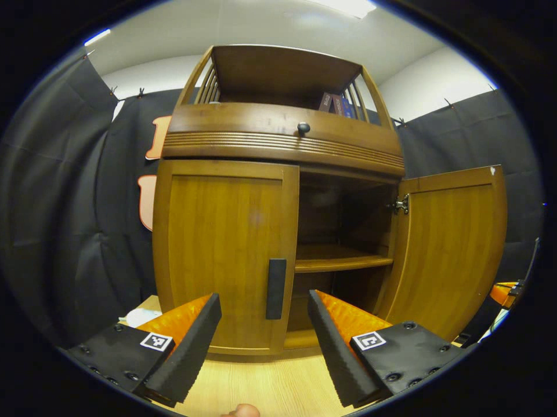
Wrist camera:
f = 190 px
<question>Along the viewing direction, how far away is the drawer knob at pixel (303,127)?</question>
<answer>34.3 cm</answer>
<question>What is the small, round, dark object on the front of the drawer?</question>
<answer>It is a drawer knob.</answer>
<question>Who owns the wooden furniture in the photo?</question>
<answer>Can't tell from the photo.</answer>
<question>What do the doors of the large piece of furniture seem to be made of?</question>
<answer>They seem to be made of wood.</answer>
